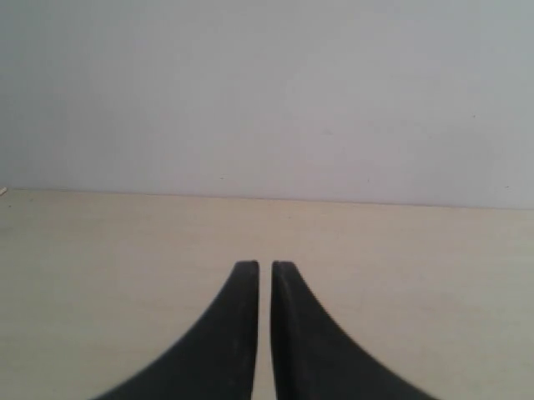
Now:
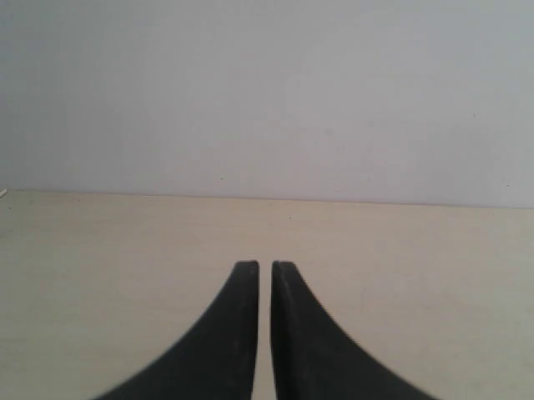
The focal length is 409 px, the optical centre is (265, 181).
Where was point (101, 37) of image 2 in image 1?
[101, 36]
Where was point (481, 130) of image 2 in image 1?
[481, 131]
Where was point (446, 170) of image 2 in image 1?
[446, 171]
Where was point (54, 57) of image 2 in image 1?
[54, 55]
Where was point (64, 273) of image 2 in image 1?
[63, 272]
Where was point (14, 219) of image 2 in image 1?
[13, 218]
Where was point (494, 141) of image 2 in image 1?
[494, 142]
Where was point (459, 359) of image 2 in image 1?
[458, 361]
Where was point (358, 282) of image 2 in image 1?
[357, 282]
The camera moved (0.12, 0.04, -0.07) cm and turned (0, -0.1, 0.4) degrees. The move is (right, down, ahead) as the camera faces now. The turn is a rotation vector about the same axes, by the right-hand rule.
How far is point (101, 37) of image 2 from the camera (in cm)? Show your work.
In image 1: (101, 36)
Lens distortion: small
With the camera's turn undone = (101, 36) rotated by (0, 0.1, -0.4) degrees = (101, 37)
Disparity in x = 101 − 101 = 0 px, too small to triangulate
Estimated depth ≈ 60.2 cm
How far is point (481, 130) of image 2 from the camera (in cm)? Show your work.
In image 1: (481, 131)
Lens distortion: small
With the camera's turn undone = (481, 131) rotated by (0, 0.1, -0.4) degrees = (482, 129)
Disparity in x = 482 − 481 = 1 px, too small to triangulate
Estimated depth ≈ 67.8 cm
